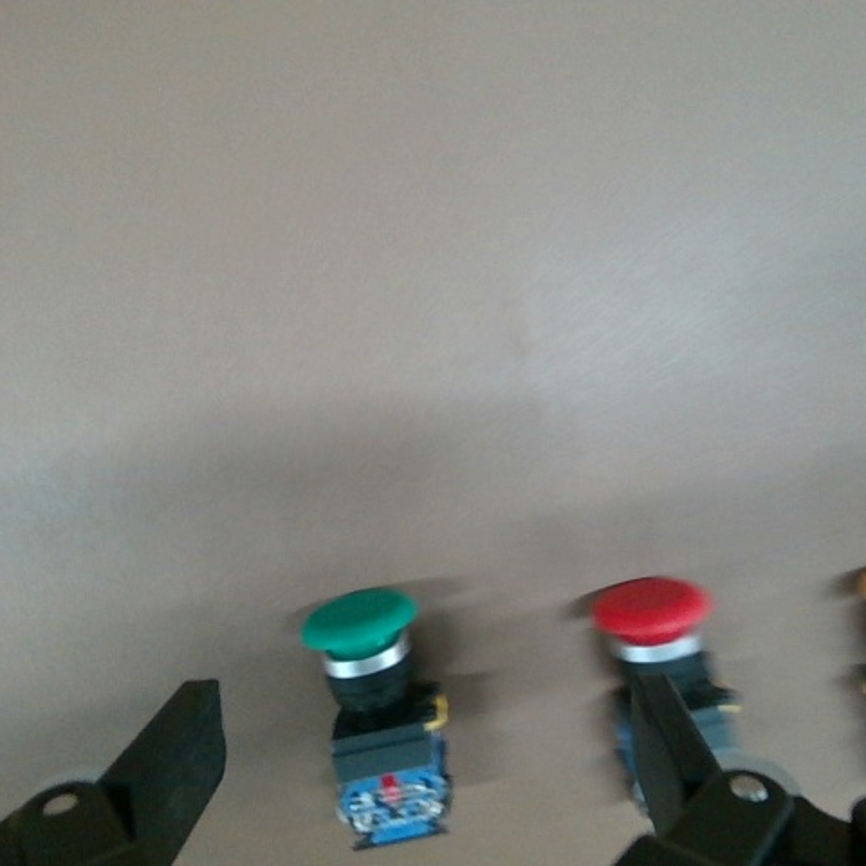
Question: Do I correct left or right to get aligned with the red button at (x=652, y=608)? Format: JSON
Answer: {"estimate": "right"}

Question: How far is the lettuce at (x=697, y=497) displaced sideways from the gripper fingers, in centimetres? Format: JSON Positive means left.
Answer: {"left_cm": null}

Question: Looking down from my wrist, is the green button at (x=370, y=713) off to my left? Format: JSON
Answer: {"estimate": true}

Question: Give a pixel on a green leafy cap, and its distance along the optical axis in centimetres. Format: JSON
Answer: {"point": null, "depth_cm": null}

